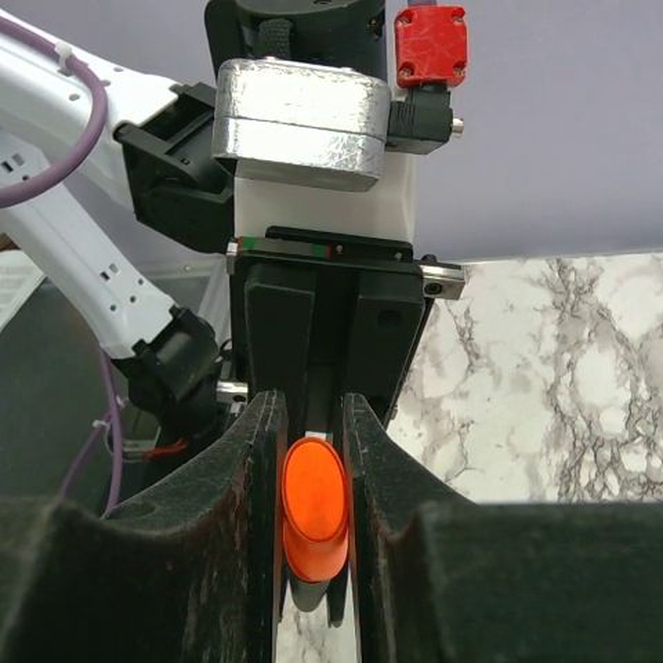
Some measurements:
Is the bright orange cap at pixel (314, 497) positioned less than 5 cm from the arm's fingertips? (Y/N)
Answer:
Y
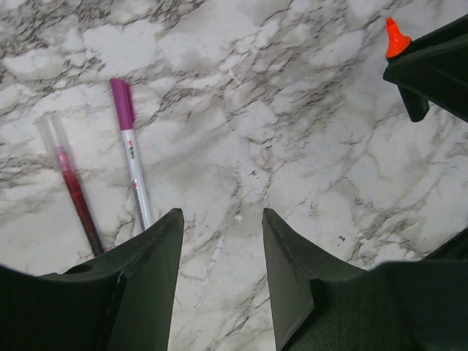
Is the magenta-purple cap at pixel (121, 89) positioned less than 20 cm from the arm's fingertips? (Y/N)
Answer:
Y
